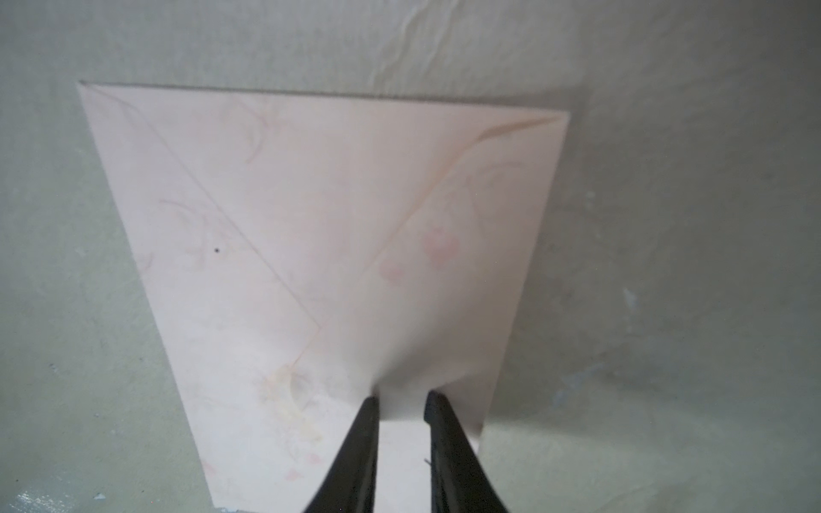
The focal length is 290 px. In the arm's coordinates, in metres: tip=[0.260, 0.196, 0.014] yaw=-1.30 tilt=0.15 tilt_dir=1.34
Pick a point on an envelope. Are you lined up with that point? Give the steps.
Envelope: pixel (332, 227)
Spot straight below the gripper: (404, 405)
Gap right in the image ≈ -0.019 m
Gap up in the image ≈ 0.059 m
Image right, in the arm's axes = (cos(yaw), sin(yaw)) = (cos(-1.30), sin(-1.30)) = (0.267, -0.964)
Image up, in the arm's axes = (-sin(yaw), cos(yaw)) = (0.964, 0.267)
Move = gap right × image right + gap up × image up = -0.019 × (0.267, -0.964) + 0.059 × (0.964, 0.267) = (0.052, 0.034) m
New position = tip + move = (0.260, 0.196) + (0.052, 0.034) = (0.312, 0.230) m
Distance to move = √(0.052² + 0.034²) = 0.062 m
Lined up (within 0.02 m)? 0.062 ≥ 0.02, so no
